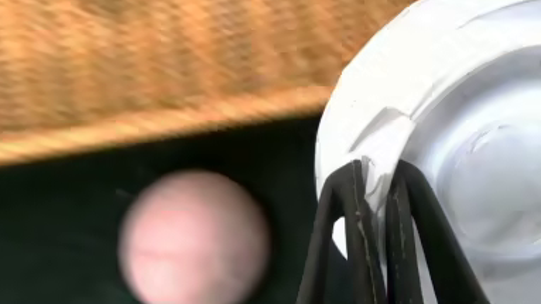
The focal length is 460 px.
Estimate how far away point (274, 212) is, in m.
0.245
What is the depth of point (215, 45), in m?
0.224
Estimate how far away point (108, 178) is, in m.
0.238
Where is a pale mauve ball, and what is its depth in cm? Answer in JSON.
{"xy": [195, 234], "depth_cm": 19.6}
